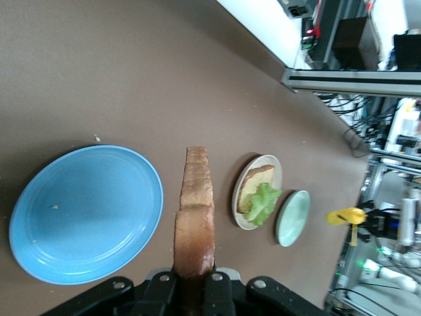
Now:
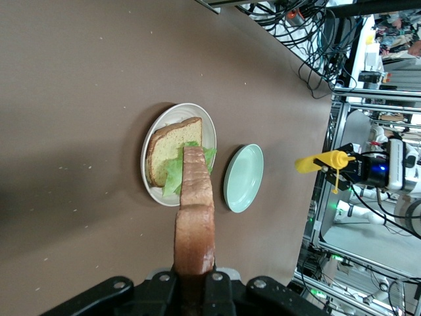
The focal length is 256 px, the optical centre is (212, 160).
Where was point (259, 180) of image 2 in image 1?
[303, 221]
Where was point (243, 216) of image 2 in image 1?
[285, 251]
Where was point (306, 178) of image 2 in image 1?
[337, 229]
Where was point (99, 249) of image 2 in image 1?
hidden
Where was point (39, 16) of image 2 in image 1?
[207, 99]
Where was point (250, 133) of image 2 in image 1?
[303, 182]
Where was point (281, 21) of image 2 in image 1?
[336, 96]
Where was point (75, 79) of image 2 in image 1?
[213, 134]
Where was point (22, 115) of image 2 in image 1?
[186, 154]
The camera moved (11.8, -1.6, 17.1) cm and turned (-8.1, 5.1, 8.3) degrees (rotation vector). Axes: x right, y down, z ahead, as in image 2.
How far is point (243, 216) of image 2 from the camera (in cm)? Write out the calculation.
In image 1: (285, 251)
Lens distortion: small
Corrected for the turn = (285, 251) rotated by (8.1, -5.1, -8.3) degrees = (268, 201)
Parallax in x = 268 - 243 = 25 px
Pixels from centre = 268 - 212 = 56 px
Depth = (focal length * move right - pixels from centre * move ahead) / parallax = (256 * 11.8 - 56 * 17.1) / 25 = (3020.8 - 957.6) / 25 = 2063.2 / 25 = 82.5 cm
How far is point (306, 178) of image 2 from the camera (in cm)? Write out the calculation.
In image 1: (337, 229)
Lens distortion: small
Corrected for the turn = (337, 229) rotated by (8.1, -5.1, -8.3) degrees = (313, 174)
Parallax in x = 313 - 306 = 7 px, too small to triangulate
Depth: about 136.0 cm
